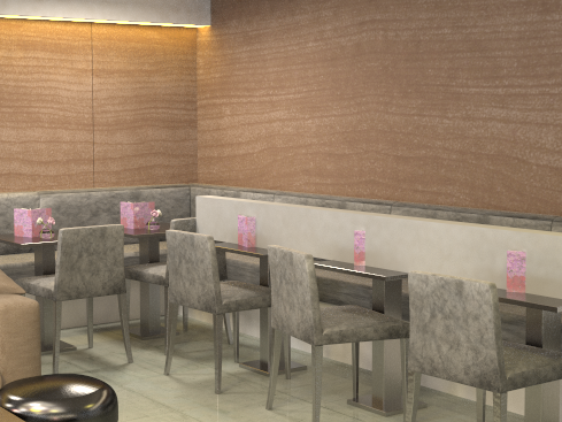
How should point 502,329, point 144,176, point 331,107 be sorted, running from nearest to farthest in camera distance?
point 502,329, point 331,107, point 144,176

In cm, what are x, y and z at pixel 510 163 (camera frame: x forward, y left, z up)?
(519, -115, 24)

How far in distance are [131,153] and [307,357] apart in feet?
7.32

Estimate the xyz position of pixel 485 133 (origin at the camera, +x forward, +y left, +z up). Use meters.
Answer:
(5.31, -1.05, 0.40)

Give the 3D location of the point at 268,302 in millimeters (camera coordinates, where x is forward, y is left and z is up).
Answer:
(5061, 65, -456)

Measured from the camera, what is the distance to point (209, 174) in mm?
7336

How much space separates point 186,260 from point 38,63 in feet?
7.58

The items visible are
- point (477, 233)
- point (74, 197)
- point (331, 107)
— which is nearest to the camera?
point (477, 233)

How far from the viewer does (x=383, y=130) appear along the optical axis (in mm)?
5898

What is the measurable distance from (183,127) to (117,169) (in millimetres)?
619

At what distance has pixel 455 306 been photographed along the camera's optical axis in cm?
363

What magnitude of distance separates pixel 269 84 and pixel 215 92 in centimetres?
63

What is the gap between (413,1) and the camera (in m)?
5.65

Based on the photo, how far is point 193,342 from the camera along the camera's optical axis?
6.01m

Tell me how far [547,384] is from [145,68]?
406 centimetres

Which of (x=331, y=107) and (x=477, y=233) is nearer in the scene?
(x=477, y=233)

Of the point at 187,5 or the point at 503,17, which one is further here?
the point at 187,5

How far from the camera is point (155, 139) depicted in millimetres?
7220

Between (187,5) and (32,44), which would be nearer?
(32,44)

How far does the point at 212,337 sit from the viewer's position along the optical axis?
6.15 meters

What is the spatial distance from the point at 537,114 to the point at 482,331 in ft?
5.97

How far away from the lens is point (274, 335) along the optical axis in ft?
15.0

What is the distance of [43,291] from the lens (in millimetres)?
5302
